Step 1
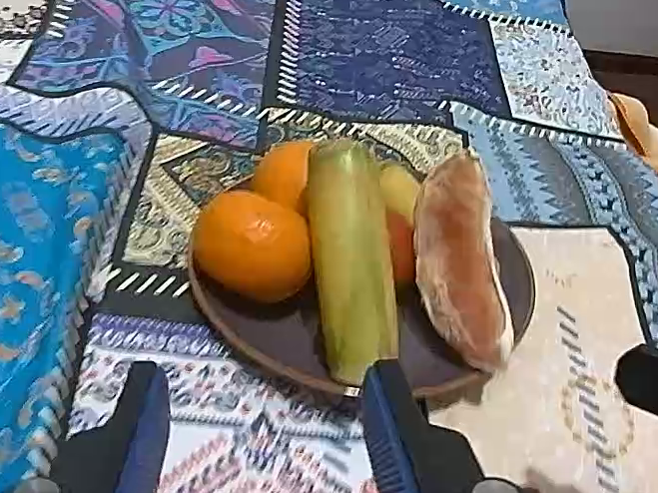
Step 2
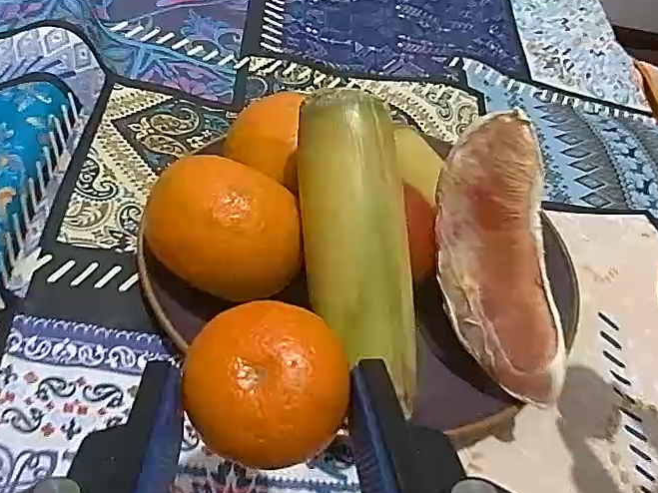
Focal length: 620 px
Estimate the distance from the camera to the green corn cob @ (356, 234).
198 millimetres

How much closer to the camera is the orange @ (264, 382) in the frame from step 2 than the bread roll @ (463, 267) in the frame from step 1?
173 millimetres

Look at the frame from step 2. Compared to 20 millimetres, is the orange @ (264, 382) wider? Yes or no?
Yes

